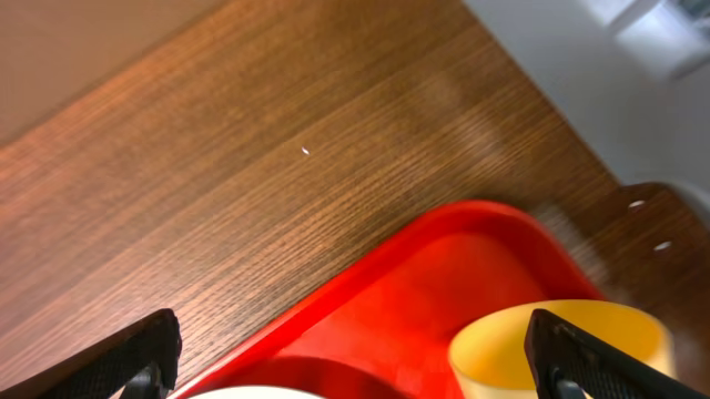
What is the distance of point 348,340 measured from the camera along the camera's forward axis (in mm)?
182

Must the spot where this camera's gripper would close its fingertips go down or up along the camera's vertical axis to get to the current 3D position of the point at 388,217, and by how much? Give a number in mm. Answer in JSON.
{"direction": "up", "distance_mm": 25}

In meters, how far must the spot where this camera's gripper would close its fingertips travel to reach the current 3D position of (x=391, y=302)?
0.092

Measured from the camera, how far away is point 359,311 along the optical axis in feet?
0.603

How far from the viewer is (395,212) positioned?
0.193m

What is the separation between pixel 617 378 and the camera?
0.063 m

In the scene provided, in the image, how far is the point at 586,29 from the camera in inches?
5.82

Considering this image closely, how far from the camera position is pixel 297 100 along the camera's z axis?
20.4 centimetres

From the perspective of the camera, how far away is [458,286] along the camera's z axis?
183 mm

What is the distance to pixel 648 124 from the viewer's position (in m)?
0.153

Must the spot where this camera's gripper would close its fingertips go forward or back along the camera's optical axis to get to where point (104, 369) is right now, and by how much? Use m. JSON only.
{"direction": "back", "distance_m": 0.027}

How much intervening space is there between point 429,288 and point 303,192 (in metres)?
0.084

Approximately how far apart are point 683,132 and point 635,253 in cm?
7.0

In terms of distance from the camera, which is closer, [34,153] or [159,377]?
[159,377]

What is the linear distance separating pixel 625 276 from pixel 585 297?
33mm

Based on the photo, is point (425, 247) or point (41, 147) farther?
point (41, 147)

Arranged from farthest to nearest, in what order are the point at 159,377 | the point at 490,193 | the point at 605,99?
the point at 490,193, the point at 605,99, the point at 159,377

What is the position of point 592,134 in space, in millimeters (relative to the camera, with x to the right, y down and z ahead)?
(122, -34, 183)

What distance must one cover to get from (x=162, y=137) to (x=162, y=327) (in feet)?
0.493

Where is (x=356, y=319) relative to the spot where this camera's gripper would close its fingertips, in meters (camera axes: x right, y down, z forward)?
(0.002, 0.027, 0.088)

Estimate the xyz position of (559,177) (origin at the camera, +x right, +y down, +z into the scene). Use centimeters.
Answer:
(10.9, -1.2, 19.1)

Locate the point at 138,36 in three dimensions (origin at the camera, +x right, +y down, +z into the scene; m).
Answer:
(-0.121, -0.092, 0.198)

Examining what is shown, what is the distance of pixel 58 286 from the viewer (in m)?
0.197

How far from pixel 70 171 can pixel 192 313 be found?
0.110 meters

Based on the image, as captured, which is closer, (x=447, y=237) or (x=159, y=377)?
(x=159, y=377)

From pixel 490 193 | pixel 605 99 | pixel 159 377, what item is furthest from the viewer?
pixel 490 193

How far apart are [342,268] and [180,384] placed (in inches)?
4.07
